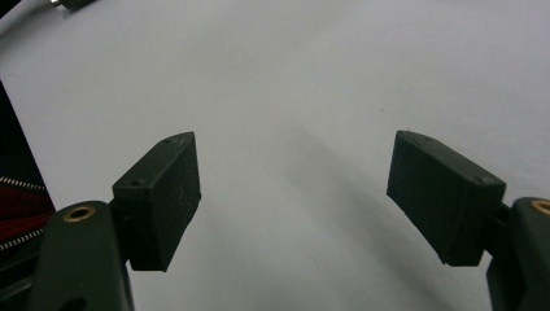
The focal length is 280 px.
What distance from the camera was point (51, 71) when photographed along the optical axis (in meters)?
0.298

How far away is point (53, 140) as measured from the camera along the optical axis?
0.792 feet

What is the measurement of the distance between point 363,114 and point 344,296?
93 millimetres

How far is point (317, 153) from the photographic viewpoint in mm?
155

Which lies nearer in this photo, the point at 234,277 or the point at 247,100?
the point at 234,277

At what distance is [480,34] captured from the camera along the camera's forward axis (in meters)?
0.155

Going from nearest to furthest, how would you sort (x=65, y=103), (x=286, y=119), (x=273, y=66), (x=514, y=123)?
(x=514, y=123) → (x=286, y=119) → (x=273, y=66) → (x=65, y=103)

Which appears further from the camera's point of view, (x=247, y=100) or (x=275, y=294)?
(x=247, y=100)

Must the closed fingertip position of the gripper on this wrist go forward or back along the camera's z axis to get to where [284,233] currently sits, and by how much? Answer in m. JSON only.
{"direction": "forward", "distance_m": 0.029}

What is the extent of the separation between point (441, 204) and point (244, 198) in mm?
103

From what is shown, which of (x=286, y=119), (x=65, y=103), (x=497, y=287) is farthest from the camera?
(x=65, y=103)

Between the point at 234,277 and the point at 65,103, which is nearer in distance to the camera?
the point at 234,277

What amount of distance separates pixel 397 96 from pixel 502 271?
10.9cm

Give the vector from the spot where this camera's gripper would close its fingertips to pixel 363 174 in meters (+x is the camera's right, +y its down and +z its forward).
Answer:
(0.036, 0.003, 0.029)

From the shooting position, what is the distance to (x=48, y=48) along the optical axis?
12.75 inches

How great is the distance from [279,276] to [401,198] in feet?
0.229

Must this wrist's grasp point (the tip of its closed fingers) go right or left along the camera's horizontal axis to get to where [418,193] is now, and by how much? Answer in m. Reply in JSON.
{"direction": "right", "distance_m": 0.035}

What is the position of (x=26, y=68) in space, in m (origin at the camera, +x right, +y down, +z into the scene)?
(-0.284, -0.100, 0.320)

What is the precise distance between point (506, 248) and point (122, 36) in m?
0.328

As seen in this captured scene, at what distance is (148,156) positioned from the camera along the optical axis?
8.6 centimetres

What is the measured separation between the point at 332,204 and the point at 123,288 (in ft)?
0.347

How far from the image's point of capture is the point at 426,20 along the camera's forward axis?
0.562 ft

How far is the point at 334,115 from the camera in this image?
162 millimetres

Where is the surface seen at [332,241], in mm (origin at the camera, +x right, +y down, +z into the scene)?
(27, 41, 132)

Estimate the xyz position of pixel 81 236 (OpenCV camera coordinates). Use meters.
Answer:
(-0.042, 0.018, 0.061)

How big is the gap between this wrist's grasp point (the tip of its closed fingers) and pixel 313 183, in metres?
0.038

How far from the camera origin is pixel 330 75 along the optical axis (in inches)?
6.91
